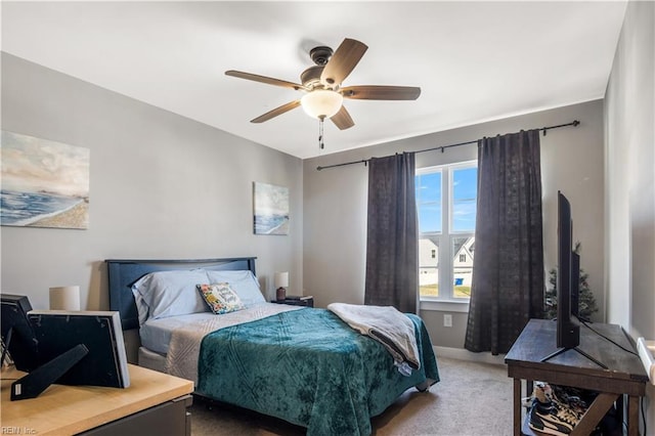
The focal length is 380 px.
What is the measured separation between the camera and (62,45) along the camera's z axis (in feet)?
8.43

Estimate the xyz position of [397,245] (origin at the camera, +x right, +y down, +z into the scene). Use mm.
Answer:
(827, 320, 4445)

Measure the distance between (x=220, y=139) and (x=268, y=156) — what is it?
0.80 m

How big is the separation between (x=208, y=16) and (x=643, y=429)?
122 inches

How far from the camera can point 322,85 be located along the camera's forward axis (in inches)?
95.9

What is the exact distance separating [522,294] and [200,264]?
3.22 metres

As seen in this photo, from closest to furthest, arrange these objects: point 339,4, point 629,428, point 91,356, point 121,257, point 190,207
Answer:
point 91,356 → point 629,428 → point 339,4 → point 121,257 → point 190,207

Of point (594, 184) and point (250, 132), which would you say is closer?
point (594, 184)

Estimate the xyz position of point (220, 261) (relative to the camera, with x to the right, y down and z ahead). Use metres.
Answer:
(-1.19, 0.48, 4.18)

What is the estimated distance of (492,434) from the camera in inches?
97.0

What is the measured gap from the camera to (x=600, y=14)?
219 cm

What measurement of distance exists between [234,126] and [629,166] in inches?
138

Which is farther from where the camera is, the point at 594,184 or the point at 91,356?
the point at 594,184

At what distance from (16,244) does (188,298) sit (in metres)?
1.31

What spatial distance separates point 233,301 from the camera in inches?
141

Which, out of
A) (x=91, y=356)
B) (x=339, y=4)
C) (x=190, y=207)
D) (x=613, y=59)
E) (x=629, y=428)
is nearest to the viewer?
(x=91, y=356)

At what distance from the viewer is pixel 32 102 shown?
9.19 ft

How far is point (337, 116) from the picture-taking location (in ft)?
9.52

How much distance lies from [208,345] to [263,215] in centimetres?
237

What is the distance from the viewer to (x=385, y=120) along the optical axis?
3975mm

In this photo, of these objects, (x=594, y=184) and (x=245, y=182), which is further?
(x=245, y=182)

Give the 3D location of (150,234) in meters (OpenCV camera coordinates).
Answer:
(-1.67, 0.16, 3.56)

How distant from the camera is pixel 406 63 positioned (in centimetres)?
275
